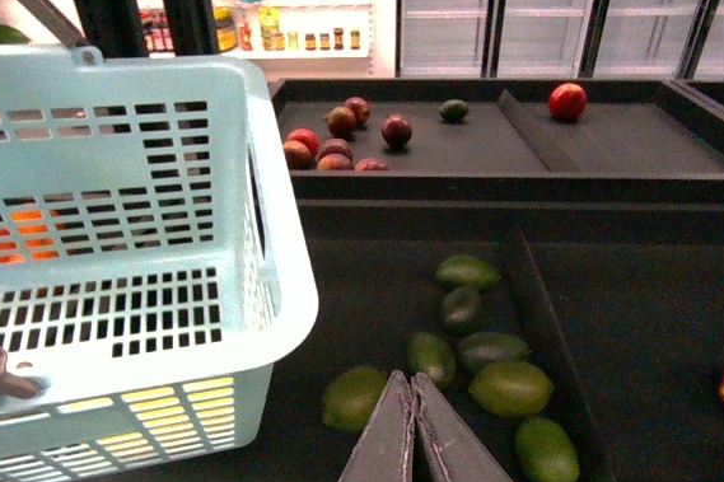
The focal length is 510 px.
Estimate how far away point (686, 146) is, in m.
1.214
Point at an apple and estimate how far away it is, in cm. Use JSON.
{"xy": [568, 98], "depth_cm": 135.5}
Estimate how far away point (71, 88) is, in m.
0.372
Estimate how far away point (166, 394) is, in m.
0.258
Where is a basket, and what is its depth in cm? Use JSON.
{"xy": [135, 271], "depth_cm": 48.1}
